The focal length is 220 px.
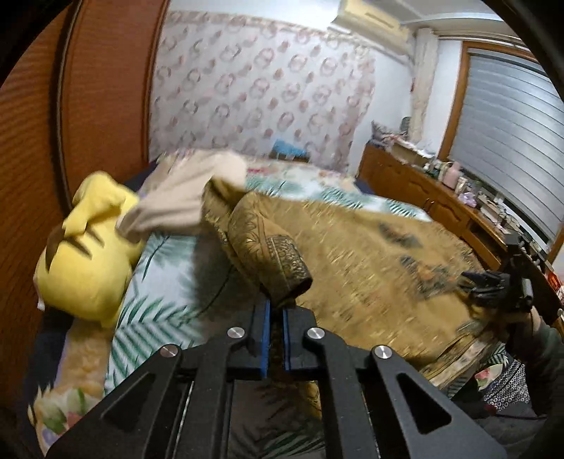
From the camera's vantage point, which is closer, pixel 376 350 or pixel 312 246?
pixel 376 350

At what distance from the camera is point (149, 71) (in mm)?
748

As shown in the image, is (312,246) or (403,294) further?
(312,246)

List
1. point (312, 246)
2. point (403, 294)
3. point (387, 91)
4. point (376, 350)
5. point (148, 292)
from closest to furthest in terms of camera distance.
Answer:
point (376, 350)
point (148, 292)
point (403, 294)
point (312, 246)
point (387, 91)

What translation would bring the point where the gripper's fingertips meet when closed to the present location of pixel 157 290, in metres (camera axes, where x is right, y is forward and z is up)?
(-0.118, 0.064, -0.018)

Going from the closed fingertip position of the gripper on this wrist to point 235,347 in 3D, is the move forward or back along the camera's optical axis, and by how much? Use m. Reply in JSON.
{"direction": "back", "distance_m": 0.060}

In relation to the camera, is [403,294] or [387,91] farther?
[387,91]

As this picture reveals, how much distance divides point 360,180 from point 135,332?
174.5 centimetres

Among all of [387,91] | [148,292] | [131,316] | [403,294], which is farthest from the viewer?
[387,91]

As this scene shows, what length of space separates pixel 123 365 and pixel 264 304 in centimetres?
14.1

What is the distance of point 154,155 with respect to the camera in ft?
6.158

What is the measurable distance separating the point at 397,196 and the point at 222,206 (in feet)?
6.264

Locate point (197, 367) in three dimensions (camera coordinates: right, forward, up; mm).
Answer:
(-27, 63, -44)

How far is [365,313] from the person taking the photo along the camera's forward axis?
0.664ft

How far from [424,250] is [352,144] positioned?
2.179m

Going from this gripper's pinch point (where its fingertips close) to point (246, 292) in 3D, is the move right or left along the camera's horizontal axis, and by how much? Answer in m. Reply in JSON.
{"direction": "left", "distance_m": 0.029}

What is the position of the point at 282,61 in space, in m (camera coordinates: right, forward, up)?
(0.065, 1.539, 1.639)

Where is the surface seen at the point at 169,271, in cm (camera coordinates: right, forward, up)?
(-11.5, 21.8, -3.6)

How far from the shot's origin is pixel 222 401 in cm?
4.8

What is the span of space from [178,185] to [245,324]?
303 millimetres

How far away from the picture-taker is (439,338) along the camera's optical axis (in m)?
0.171

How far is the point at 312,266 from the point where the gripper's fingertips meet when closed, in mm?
139

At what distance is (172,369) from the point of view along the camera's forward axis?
0.188ft

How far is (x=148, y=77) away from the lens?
30.20 inches

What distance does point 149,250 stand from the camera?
0.234 m

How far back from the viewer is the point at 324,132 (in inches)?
79.93

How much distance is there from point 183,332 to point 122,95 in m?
1.008
